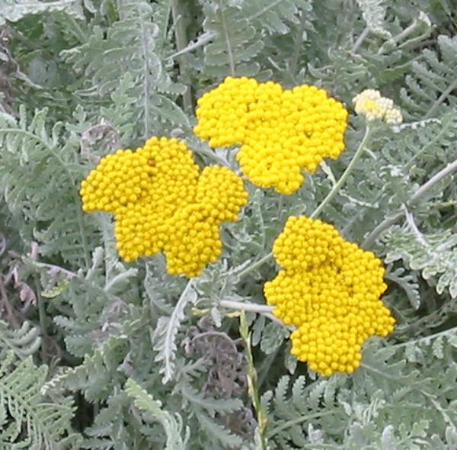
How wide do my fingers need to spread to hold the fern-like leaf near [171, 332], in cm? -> About 0.9 centimeters.
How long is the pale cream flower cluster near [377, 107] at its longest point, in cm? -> About 2.1 centimeters.
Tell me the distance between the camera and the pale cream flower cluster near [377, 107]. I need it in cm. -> About 54.2 centimeters.
